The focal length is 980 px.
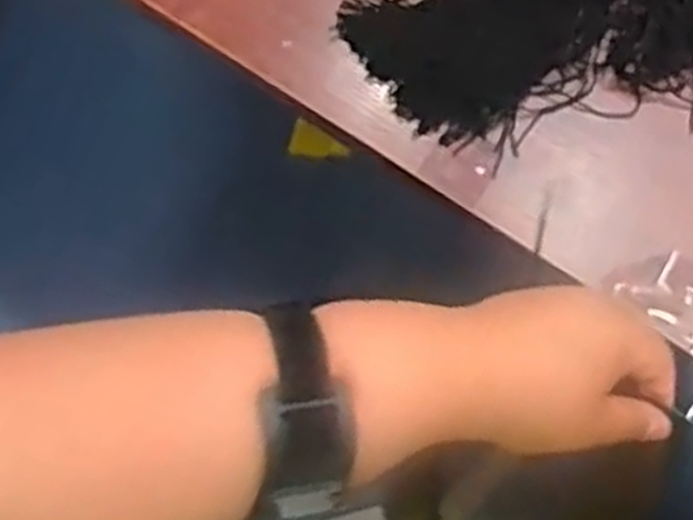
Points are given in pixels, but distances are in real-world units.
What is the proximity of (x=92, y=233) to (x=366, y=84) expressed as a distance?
86.1 centimetres

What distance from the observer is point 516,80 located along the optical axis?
54.0 centimetres

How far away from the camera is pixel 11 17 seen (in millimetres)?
1362

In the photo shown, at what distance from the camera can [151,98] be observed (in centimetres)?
133.4

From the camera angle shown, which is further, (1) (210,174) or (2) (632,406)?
(1) (210,174)

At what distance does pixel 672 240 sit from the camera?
501 millimetres

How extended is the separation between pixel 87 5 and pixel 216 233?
13.95 inches

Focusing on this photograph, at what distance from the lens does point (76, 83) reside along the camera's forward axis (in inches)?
52.89

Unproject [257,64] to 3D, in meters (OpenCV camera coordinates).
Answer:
(-0.048, -0.108, 0.545)

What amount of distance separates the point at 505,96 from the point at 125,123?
89.1cm

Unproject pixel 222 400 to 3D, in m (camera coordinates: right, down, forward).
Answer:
(-0.051, 0.058, 0.413)

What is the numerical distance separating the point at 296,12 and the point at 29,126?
0.876 m

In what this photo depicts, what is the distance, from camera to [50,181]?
133.8 cm

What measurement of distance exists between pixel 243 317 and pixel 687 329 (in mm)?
224

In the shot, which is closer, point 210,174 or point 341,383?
point 341,383

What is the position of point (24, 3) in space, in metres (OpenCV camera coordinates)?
(-0.430, -0.346, 1.356)

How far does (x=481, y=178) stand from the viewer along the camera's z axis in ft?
1.706

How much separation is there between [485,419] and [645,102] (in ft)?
0.753

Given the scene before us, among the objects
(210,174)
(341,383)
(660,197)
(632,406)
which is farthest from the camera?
(210,174)

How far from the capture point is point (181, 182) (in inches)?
52.24

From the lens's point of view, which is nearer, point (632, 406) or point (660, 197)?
point (632, 406)

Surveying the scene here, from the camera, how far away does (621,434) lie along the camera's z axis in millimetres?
438

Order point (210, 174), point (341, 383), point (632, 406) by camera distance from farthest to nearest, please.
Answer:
1. point (210, 174)
2. point (632, 406)
3. point (341, 383)
